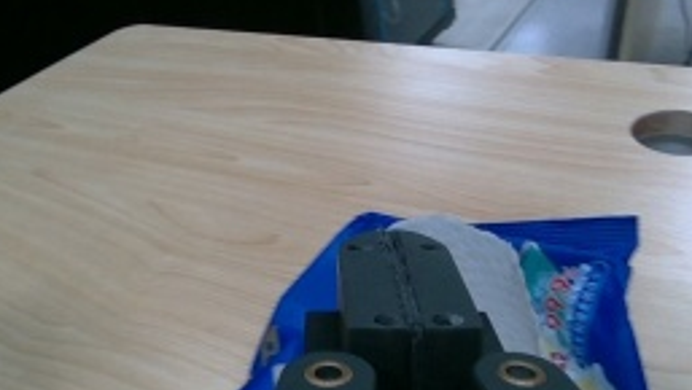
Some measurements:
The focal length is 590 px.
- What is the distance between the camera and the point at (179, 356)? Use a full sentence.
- The camera sees the point at (179, 356) at a depth of 25.9 cm.
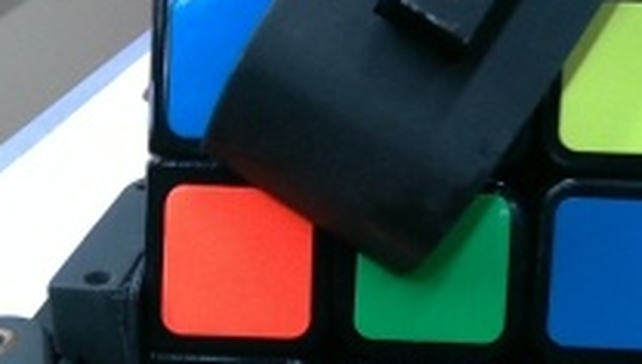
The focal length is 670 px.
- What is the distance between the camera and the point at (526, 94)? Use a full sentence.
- The camera sees the point at (526, 94) at a depth of 5.7 cm.
